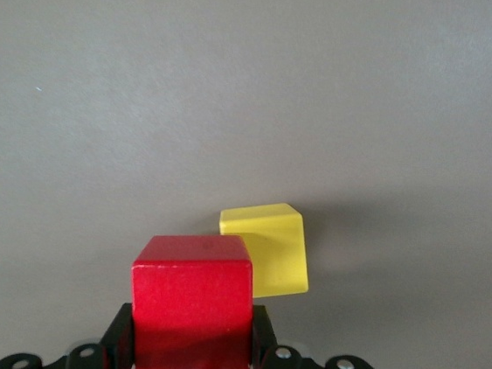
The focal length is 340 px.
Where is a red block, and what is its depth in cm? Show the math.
Location: (191, 280)
Edges: (133, 305), (252, 303)
Span in the image = √((252 - 133)² + (305 - 303)²) = 119 px
Physical span ≈ 4.9 cm
Distance = focal length × physical span / span in the image = 340 × 4.9 / 119 = 14.0 cm
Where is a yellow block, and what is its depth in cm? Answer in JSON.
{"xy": [271, 229], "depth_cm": 20.4}
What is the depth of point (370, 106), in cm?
23.4
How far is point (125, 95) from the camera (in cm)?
24.0
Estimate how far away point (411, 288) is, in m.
0.250
